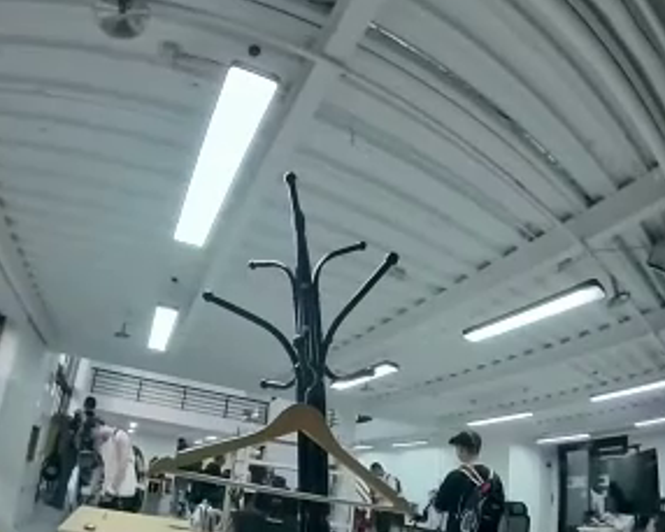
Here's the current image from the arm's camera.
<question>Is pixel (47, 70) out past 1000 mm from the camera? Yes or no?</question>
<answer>Yes.</answer>
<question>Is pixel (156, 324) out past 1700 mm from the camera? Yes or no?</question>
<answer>Yes.</answer>
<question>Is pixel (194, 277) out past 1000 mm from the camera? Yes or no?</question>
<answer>Yes.</answer>
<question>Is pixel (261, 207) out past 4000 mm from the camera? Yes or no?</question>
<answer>No.</answer>
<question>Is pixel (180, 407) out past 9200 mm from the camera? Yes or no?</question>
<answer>No.</answer>
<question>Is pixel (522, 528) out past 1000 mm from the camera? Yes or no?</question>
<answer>Yes.</answer>
